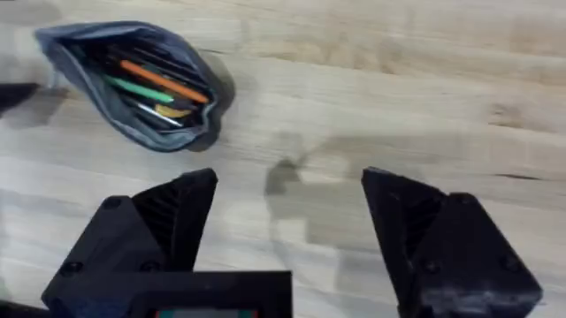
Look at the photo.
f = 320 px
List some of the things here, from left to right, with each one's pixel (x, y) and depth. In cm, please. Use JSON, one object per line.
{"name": "gray fabric pencil pouch", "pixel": [59, 43], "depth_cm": 34.9}
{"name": "green pen", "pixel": [141, 90], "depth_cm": 38.9}
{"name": "yellow plastic item", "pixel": [165, 111], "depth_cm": 39.0}
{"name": "orange pen", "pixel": [193, 94], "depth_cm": 38.6}

